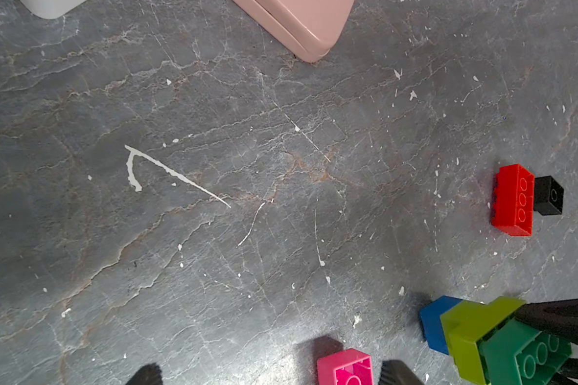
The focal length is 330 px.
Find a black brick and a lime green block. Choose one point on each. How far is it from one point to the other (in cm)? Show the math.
Black brick: pixel (549, 195), depth ≈ 36.0 cm
Lime green block: pixel (469, 343), depth ≈ 21.6 cm
Offset across the image ≈ 19.8 cm
Depth offset = 36.0 - 21.6 = 14.4 cm
Straight-line distance = √(offset across the image² + depth offset²) = √(19.8² + 14.4²) = 24.5 cm
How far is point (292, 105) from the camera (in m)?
0.239
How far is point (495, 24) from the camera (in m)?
0.392
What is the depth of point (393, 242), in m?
0.272
